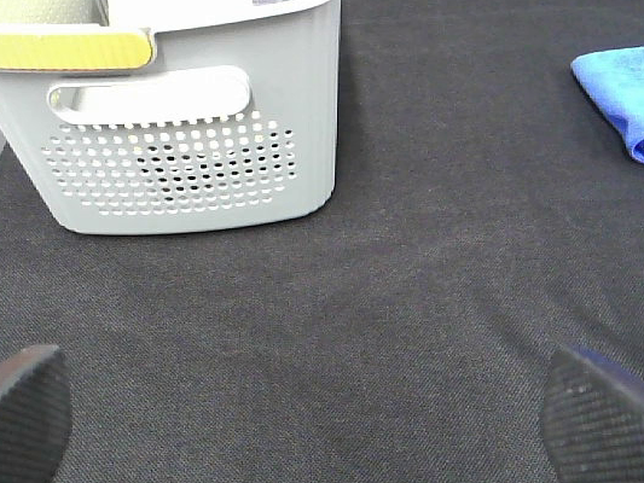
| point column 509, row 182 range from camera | 49 centimetres |
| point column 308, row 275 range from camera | 44 centimetres |
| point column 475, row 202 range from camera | 48 centimetres |
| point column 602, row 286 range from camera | 43 centimetres |
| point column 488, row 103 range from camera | 56 centimetres |
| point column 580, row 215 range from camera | 47 centimetres |
